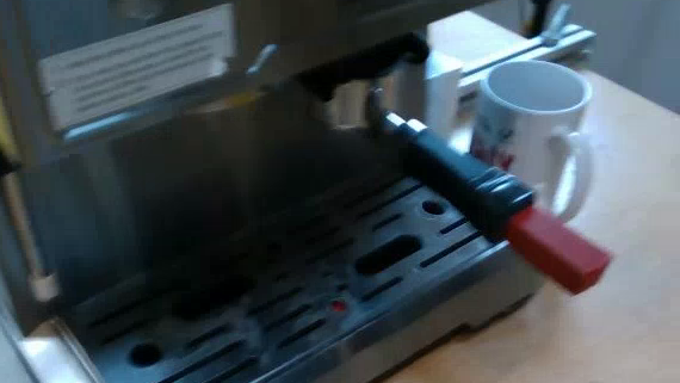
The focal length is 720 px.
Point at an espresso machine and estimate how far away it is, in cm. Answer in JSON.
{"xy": [155, 137], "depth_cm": 40.3}
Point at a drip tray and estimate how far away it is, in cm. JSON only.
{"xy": [310, 328], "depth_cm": 42.4}
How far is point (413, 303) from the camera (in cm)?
44.0
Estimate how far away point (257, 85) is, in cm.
28.0
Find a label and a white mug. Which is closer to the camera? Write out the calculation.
Label: at (136, 60), depth ≈ 24.3 cm
White mug: at (537, 119), depth ≈ 52.6 cm
Compare the depths: 24.3 < 52.6
Closer to the camera: label
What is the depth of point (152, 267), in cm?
45.5
